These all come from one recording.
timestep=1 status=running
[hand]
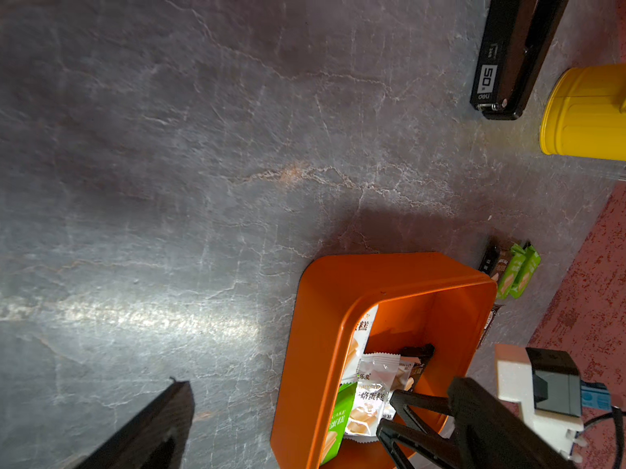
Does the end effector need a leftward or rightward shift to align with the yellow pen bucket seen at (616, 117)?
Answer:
Right
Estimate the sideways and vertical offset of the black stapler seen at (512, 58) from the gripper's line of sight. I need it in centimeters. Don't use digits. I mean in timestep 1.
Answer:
Right fifteen centimetres and up eleven centimetres
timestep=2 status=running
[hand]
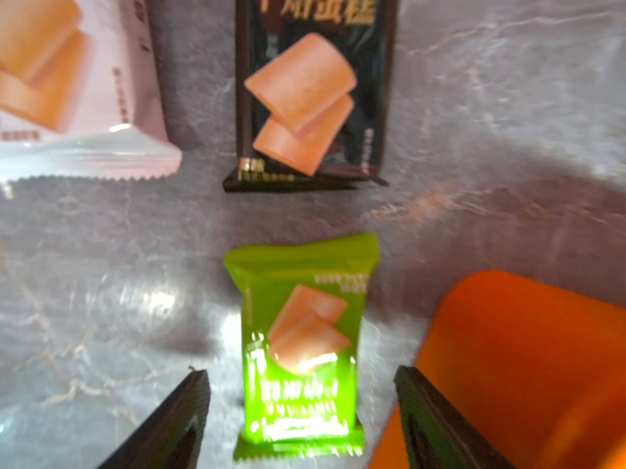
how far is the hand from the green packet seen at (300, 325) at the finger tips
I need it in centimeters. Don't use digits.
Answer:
Two centimetres
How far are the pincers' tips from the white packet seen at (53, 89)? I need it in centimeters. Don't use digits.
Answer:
Eleven centimetres
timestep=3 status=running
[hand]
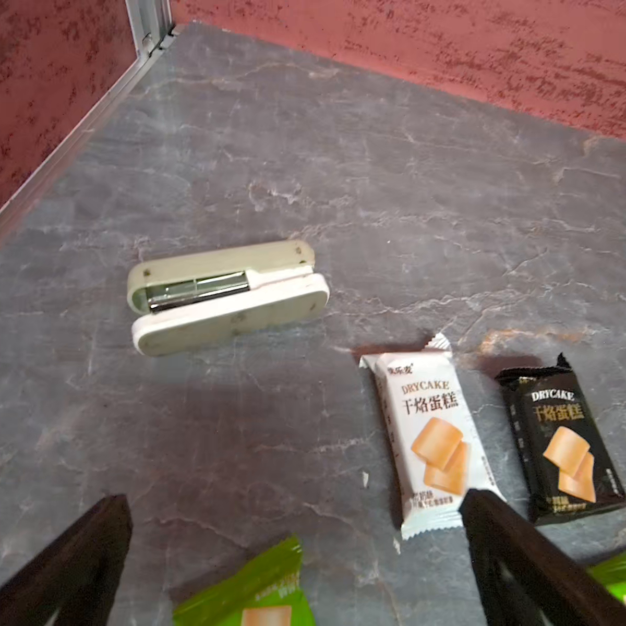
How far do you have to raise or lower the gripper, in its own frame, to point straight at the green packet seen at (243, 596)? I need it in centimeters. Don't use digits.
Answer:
Down seven centimetres
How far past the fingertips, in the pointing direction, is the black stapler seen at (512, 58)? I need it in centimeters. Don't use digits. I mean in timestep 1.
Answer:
Eighteen centimetres
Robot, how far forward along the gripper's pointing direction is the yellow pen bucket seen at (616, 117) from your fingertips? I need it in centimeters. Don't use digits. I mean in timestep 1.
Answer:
Twenty-two centimetres
